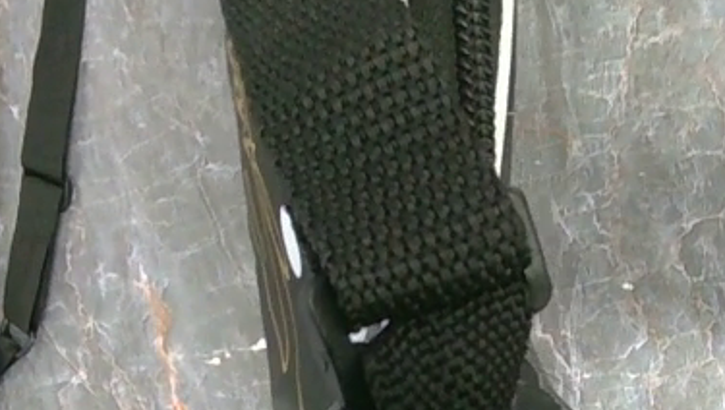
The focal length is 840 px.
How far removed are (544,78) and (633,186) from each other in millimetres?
52

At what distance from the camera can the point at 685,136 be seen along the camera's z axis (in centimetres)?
29.2

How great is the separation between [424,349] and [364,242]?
14 millimetres

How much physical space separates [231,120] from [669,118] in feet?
0.575

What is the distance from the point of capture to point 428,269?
0.093m

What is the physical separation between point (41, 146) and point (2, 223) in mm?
45

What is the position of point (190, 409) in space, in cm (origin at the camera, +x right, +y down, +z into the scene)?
(-7.5, 9.2, 38.5)

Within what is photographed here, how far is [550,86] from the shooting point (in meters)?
0.306

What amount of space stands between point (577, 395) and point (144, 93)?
0.714 ft

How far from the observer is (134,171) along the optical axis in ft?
1.229

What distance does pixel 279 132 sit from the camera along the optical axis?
0.100 meters

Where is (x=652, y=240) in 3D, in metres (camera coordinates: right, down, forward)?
(0.109, 0.013, 0.301)

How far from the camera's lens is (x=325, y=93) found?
98 mm

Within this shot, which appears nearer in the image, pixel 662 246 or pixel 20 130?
pixel 662 246

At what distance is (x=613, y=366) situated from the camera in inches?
12.34

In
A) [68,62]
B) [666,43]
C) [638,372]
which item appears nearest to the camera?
[666,43]

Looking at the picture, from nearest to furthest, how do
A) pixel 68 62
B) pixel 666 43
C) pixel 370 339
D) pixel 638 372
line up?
pixel 370 339
pixel 666 43
pixel 638 372
pixel 68 62

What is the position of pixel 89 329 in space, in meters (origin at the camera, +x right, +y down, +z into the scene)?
(-0.121, 0.057, 0.396)

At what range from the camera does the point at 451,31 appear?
107 mm

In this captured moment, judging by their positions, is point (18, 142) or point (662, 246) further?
point (18, 142)

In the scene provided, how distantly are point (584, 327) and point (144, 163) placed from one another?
19.7cm

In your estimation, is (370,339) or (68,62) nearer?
(370,339)

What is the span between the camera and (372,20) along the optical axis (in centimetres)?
9.7
